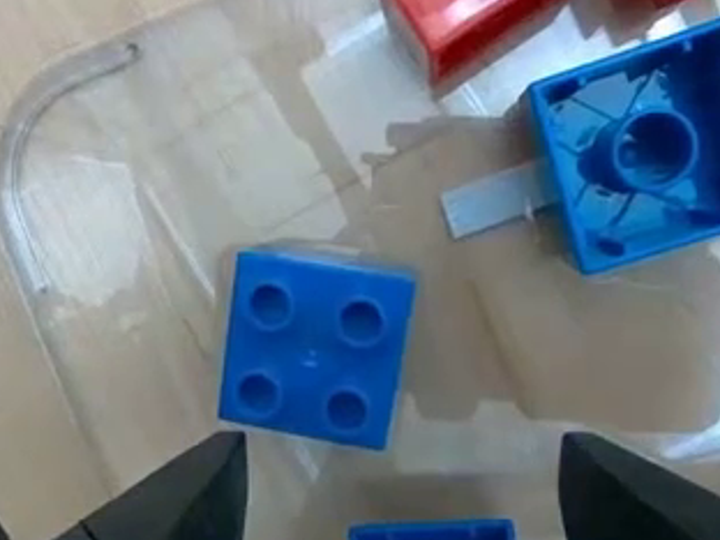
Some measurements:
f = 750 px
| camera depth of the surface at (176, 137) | 0.15 meters |
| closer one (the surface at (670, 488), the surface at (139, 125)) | The surface at (670, 488) |
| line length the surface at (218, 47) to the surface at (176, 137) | 0.02 meters |
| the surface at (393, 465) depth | 0.16 meters |
